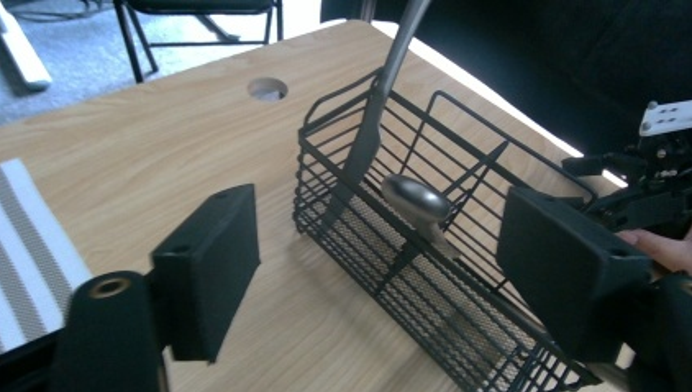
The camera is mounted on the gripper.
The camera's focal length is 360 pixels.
How much depth separates the spoon at 417,197 from the surface at 28,112, in m? Round it. Tell me briefly.
Answer: Around 0.95 meters deeper.
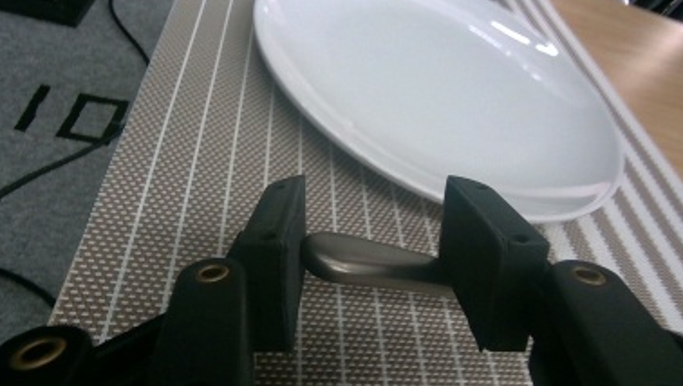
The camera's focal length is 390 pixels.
How much depth separates the grey metal handle at 364,258 from the surface at 633,161, in m? Round it. Tell me briefly.
Answer: Around 0.14 meters deeper.
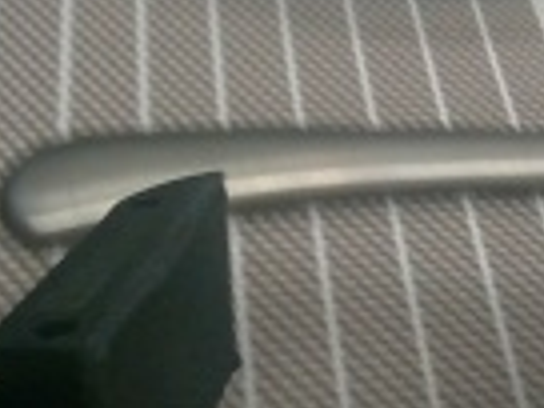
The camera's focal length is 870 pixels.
How much depth separates the surface at 50,406 from the surface at 358,238, in m? Round it. Tell me briefly.
Answer: Around 0.07 meters deeper.
